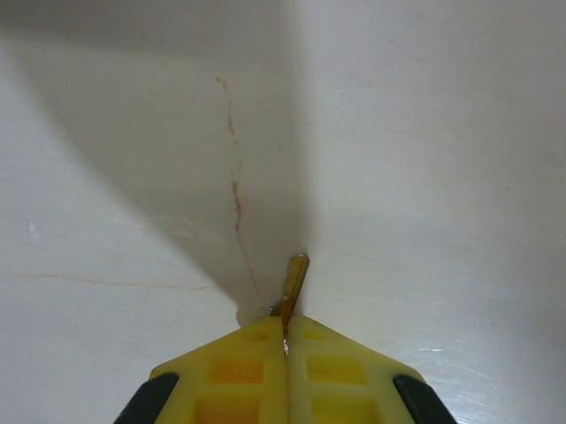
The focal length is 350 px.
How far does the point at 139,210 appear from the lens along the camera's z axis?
0.294ft

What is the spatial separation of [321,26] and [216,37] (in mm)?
23

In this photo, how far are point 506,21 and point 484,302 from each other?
64mm

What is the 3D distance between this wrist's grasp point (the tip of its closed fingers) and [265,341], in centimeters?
1.8

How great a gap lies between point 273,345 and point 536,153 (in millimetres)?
71

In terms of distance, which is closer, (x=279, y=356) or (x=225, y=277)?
(x=279, y=356)

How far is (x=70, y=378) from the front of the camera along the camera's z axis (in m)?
0.109

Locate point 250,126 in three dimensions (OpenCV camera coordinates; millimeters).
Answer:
(-7, -19, 80)

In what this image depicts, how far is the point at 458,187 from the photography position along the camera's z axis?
0.079 metres

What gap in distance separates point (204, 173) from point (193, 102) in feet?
0.055

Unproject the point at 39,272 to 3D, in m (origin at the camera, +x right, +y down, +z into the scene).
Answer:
(-0.069, 0.018, 0.099)

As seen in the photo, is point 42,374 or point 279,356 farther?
point 42,374

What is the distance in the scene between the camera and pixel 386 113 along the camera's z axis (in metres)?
0.076

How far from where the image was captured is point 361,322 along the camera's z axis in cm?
9.1

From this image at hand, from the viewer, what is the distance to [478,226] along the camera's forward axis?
0.265 ft

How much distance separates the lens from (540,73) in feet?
0.231

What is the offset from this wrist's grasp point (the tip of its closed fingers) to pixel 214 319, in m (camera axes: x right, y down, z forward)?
(-0.020, -0.004, 0.003)

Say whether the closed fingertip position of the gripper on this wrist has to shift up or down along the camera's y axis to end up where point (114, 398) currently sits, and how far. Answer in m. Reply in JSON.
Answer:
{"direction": "down", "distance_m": 0.026}

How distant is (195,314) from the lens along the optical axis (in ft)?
0.317

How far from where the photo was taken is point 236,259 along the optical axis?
0.296 ft

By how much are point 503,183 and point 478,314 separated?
34 mm

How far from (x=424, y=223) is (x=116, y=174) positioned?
0.253 feet

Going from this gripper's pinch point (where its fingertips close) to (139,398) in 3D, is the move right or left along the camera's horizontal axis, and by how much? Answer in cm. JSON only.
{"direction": "left", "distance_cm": 2.5}

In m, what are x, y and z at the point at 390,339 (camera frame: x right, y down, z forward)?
(0.029, 0.034, 0.092)
